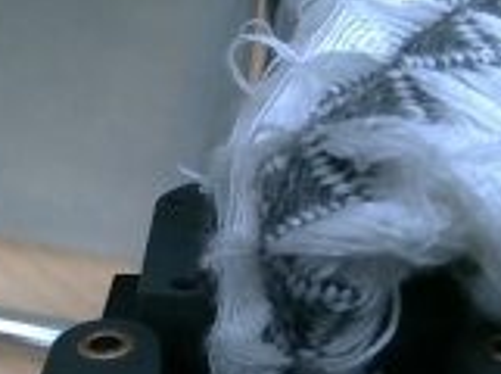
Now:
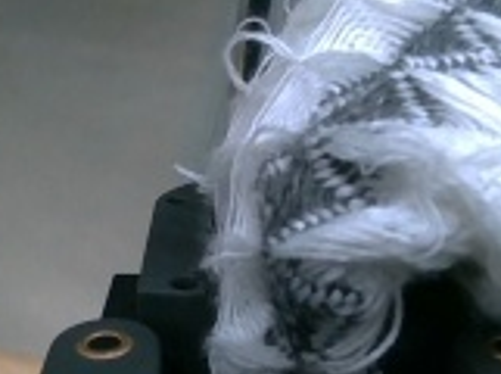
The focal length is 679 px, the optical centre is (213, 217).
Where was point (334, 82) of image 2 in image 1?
moved
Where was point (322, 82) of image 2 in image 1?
moved
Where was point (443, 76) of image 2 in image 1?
moved
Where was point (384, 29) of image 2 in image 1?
moved
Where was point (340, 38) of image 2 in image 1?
moved
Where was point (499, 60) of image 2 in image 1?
moved
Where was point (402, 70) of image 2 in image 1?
moved
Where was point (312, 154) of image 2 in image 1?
moved
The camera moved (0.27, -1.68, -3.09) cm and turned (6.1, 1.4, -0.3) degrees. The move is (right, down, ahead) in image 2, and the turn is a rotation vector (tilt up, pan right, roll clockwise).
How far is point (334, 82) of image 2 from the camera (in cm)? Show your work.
In image 1: it moved, so can't triangulate
Depth by eye ≈ 7.0 cm
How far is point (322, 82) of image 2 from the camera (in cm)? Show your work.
In image 1: it moved, so can't triangulate
Depth by eye ≈ 7.1 cm
